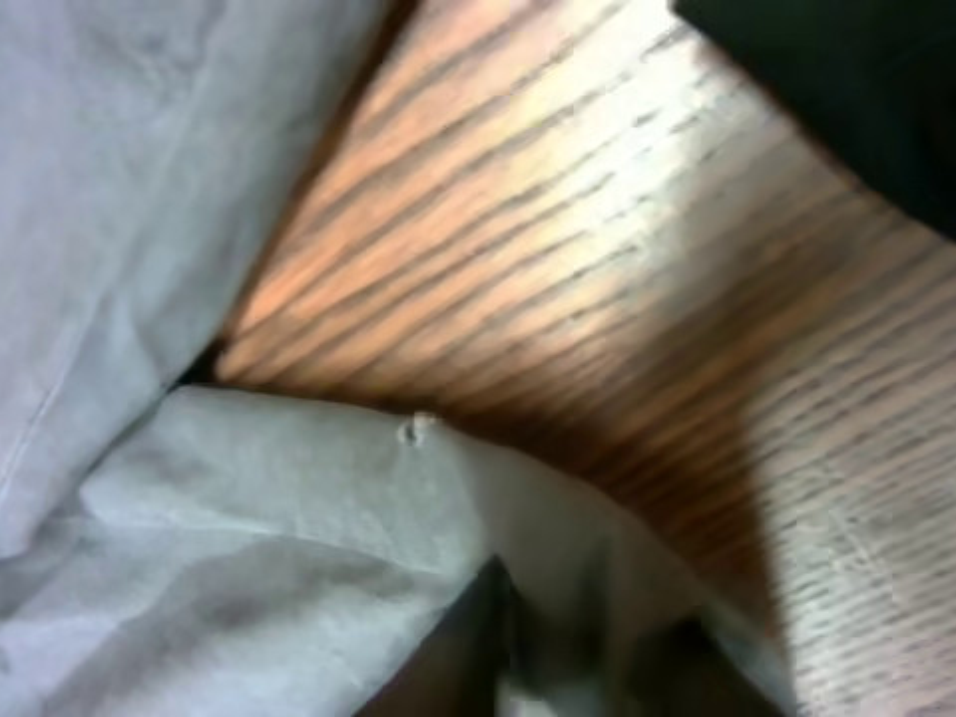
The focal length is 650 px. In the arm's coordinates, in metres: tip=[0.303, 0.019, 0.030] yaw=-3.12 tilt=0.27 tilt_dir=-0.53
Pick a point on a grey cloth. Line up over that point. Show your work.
Grey cloth: at (226, 550)
Where the gripper would land: (613, 473)
Gap right in the image ~ -0.095 m
Gap up in the image ~ -0.031 m
Image right, in the arm's axes = (cos(yaw), sin(yaw)) = (cos(-3.12), sin(-3.12)) = (-1.000, -0.022)
Image up, in the arm's axes = (-sin(yaw), cos(yaw)) = (0.022, -1.000)
Move = gap right * image right + gap up * image up = -0.095 * (-1.000, -0.022) + (-0.031) * (0.022, -1.000) = (0.094, 0.033) m
Target = tip + move = (0.303, 0.019) + (0.094, 0.033) = (0.397, 0.052) m
Distance to move = sqrt(0.094**2 + 0.033**2) = 0.100 m
Lined up before the move (within 0.02 m)? 0.100 >= 0.02, so no
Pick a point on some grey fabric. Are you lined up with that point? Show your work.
Grey fabric: at (132, 110)
Where the gripper would land: (613, 473)
Gap right in the image ~ -0.104 m
Gap up in the image ~ 0.071 m
Image right, in the arm's axes = (cos(yaw), sin(yaw)) = (cos(-3.12), sin(-3.12)) = (-1.000, -0.022)
Image up, in the arm's axes = (-sin(yaw), cos(yaw)) = (0.022, -1.000)
Move = gap right * image right + gap up * image up = -0.104 * (-1.000, -0.022) + 0.071 * (0.022, -1.000) = (0.106, -0.069) m
Target = tip + move = (0.303, 0.019) + (0.106, -0.069) = (0.409, -0.050) m
Distance to move = sqrt(0.106**2 + (-0.069)**2) = 0.126 m
Lined up (within 0.02 m)? 0.126 >= 0.02, so no
